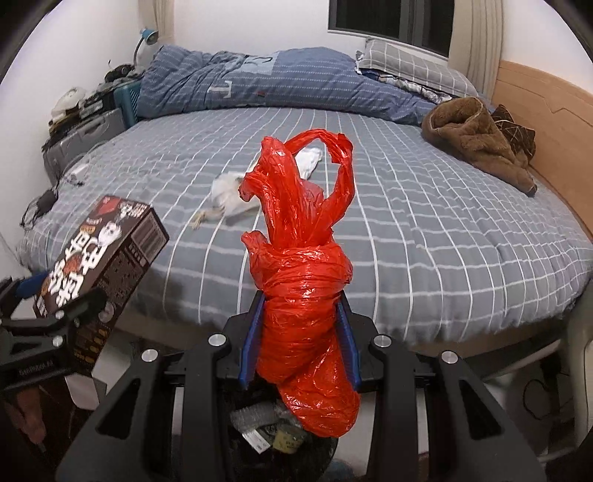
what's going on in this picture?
a black gripper is holding a crumpled red plastic bag over a small dark bin, with a box to the left and a bed with checked bedding behind.
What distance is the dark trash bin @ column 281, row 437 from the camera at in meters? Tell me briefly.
The depth is 0.418 m.
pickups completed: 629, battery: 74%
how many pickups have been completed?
629 pickups
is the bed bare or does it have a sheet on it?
it has a sheet on it
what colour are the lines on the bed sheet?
the lines on the bed sheet are white.
